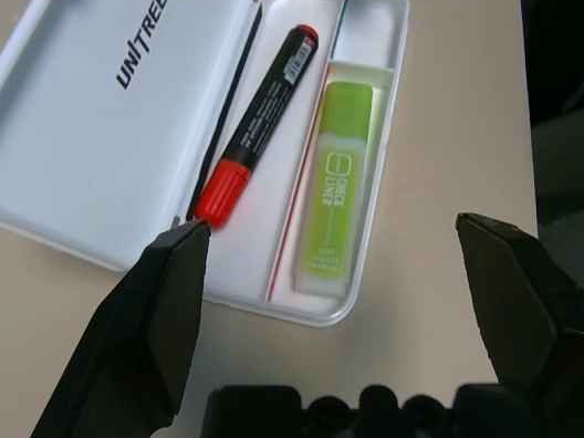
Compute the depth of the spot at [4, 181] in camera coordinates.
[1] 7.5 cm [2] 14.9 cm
2
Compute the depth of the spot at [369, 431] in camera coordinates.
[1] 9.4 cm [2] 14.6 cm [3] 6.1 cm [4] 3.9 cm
3
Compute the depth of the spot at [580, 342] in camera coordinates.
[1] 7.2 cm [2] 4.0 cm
1
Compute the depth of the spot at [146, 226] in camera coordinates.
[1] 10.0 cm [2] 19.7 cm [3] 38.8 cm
2
